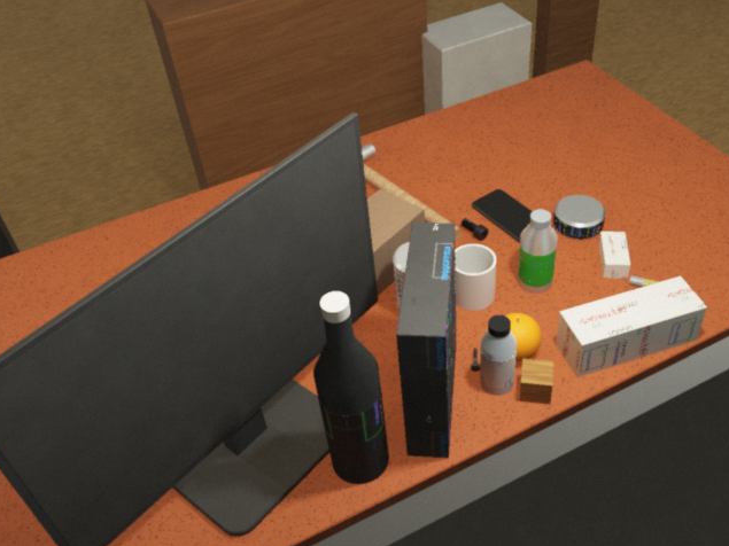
Operator: Camera distance of the bottle near [497, 357]?
Robot: Somewhere near 104.0 centimeters.
Operator: how far between the bottle near [497, 357] and the point at [92, 279]
Robot: Straight line: 71.2 centimeters.
Operator: ok so the monitor near [187, 361] and the box near [614, 255], which one is further away from the camera in this shot
Robot: The box, it's more distant.
Operator: Find the depth of the point at [405, 218].
Robot: About 124.2 centimeters from the camera.
